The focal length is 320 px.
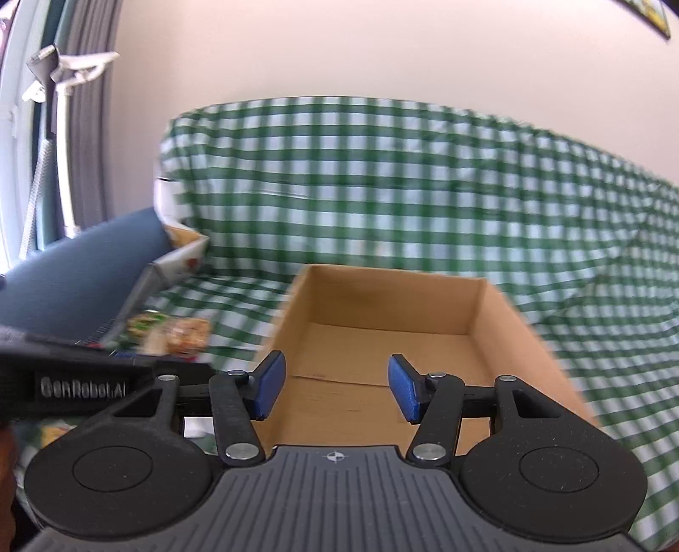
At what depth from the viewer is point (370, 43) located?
68.0 cm

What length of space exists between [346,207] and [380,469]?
657 mm

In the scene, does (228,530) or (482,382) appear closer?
(228,530)

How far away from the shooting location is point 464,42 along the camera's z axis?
647mm

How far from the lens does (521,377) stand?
330 millimetres

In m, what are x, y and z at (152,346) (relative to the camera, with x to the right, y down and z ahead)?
(-0.260, 0.087, 0.393)

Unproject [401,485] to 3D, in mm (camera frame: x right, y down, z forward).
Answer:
(11, 35, 47)

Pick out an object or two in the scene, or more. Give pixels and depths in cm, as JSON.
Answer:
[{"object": "checked cloth", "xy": [381, 191], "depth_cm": 66.9}, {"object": "blue cushion", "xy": [75, 272], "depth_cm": 36.6}]

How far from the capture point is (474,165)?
25.21 inches

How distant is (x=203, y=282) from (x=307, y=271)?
340 mm

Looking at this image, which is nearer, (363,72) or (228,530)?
(228,530)

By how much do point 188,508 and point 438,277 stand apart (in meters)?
0.47

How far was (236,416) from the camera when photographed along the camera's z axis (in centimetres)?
7.0

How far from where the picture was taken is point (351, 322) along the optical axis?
20.16 inches

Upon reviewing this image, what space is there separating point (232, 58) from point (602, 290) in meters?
1.21

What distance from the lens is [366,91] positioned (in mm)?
738

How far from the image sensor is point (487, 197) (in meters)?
0.65

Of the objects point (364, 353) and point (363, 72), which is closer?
point (364, 353)
